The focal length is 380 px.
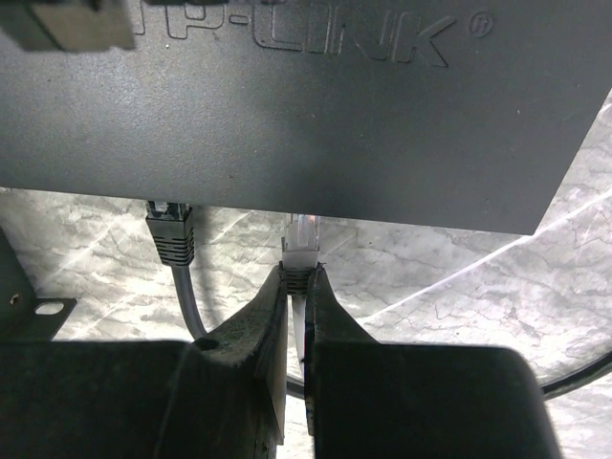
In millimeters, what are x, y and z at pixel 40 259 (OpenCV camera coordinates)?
(-114, 13, 156)

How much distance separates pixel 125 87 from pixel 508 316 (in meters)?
0.17

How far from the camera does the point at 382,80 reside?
3.53 inches

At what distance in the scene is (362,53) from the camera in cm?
8.6

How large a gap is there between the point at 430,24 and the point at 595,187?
0.09 m

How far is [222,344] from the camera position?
0.07 m

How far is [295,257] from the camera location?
0.14 metres

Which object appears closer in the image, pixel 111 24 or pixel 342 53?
pixel 111 24

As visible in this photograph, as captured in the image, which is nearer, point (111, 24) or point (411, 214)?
point (111, 24)

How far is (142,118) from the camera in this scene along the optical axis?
9.6cm

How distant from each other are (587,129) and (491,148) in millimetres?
24

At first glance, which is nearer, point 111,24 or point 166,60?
point 111,24

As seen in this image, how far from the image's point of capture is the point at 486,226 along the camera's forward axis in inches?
4.42

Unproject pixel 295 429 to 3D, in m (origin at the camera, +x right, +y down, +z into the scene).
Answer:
(-0.003, 0.036, 0.067)

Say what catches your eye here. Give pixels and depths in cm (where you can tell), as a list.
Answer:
- grey connector (300, 258): 13.5 cm
- clear plug (301, 239)

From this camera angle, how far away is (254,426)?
0.06 metres

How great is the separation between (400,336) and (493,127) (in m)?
0.11

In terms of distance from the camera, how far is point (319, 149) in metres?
0.10
